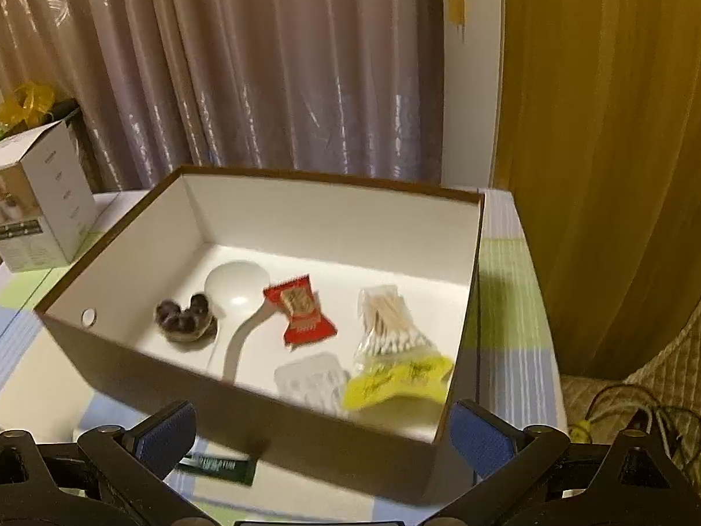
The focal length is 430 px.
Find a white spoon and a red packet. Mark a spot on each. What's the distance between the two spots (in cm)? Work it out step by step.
White spoon: pixel (236, 282), depth ~ 44.5 cm
Red packet: pixel (300, 311), depth ~ 40.8 cm
Difference across the image ~ 7.4 cm
Depth difference = 44.5 - 40.8 = 3.7 cm
Distance = sqrt(difference across the image**2 + depth difference**2) = sqrt(7.4**2 + 3.7**2) = 8.3 cm
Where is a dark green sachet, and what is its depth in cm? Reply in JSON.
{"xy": [216, 466], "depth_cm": 32.9}
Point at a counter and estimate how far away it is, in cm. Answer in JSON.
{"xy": [516, 363], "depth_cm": 36.6}
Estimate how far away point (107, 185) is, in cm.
168.9
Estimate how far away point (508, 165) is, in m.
0.542
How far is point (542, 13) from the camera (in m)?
0.382
